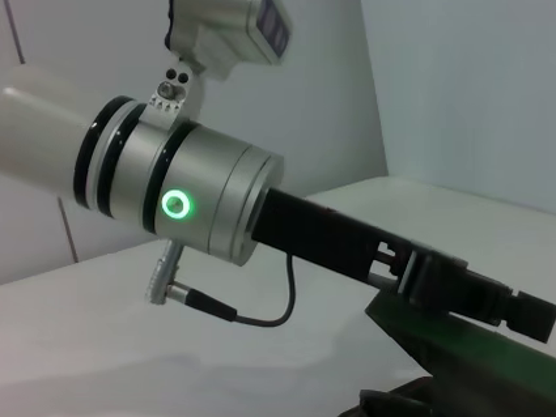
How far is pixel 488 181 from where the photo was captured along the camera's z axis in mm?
767

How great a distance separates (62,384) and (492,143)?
0.44 metres

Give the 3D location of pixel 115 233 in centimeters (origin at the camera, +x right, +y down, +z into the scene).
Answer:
(-16.8, 2.6, 84.5)

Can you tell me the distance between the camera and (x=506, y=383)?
1.063 feet

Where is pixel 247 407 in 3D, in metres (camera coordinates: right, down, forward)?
(-0.018, 0.118, 0.476)

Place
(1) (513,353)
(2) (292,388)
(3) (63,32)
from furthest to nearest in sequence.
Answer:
(3) (63,32) > (2) (292,388) > (1) (513,353)

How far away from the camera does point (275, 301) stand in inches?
24.62

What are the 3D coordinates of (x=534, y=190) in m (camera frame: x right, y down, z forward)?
(0.233, -0.017, 0.707)

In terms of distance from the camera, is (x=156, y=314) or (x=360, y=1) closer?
(x=156, y=314)

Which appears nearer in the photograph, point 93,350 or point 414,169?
point 93,350

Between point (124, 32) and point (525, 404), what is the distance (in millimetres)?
607

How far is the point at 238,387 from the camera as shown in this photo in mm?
502

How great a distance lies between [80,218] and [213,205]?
1.676ft

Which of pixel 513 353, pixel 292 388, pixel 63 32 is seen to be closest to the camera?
pixel 513 353

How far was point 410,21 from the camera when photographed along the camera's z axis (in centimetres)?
81.5

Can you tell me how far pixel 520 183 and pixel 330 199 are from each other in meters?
0.23

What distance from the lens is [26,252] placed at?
811mm

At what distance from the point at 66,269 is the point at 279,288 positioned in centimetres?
26.3

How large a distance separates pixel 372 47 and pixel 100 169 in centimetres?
60.9

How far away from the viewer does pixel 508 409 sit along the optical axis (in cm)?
32.9

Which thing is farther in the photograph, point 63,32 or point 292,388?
point 63,32

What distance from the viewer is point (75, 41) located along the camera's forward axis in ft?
2.59

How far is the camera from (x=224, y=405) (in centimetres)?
48.3
